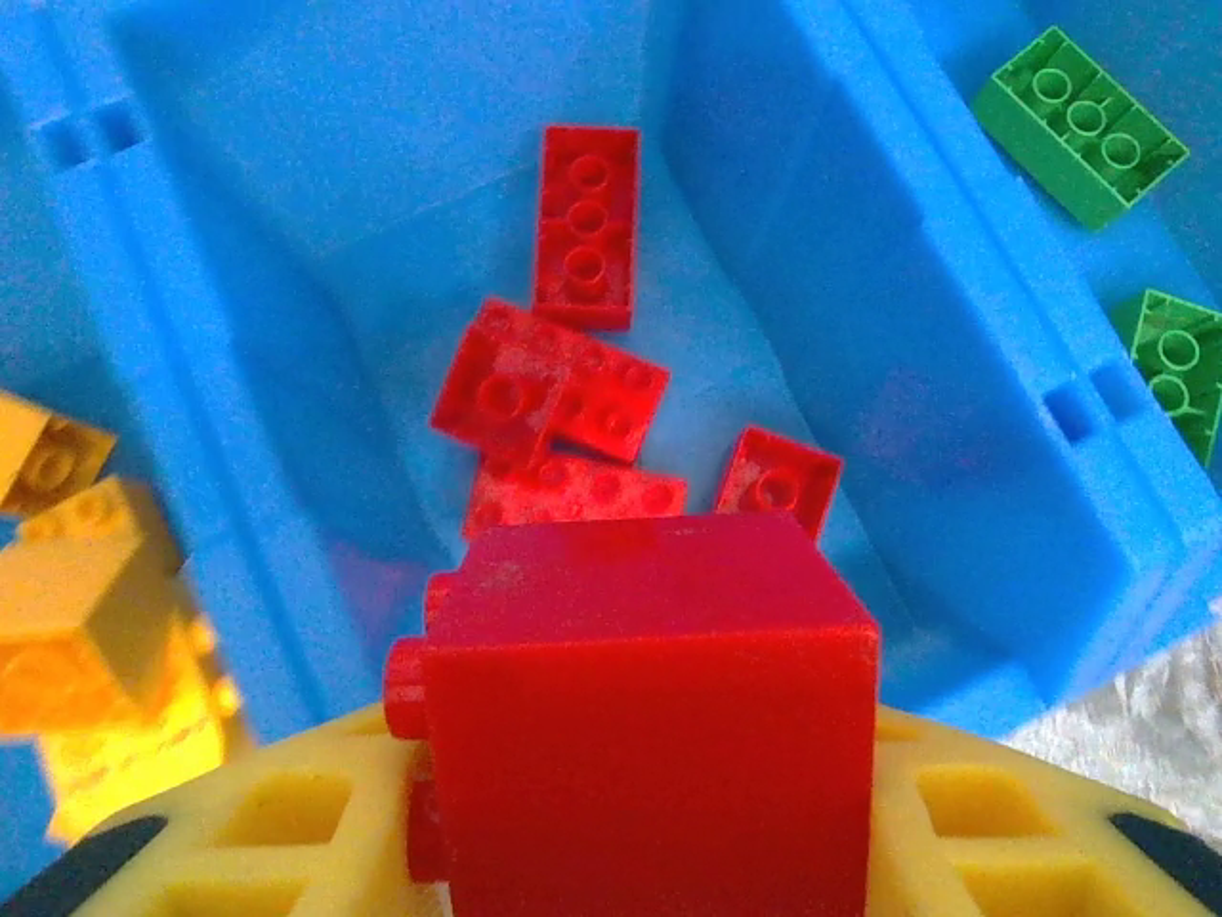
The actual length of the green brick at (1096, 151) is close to 2.5 in.
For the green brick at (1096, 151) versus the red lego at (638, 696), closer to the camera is the red lego.
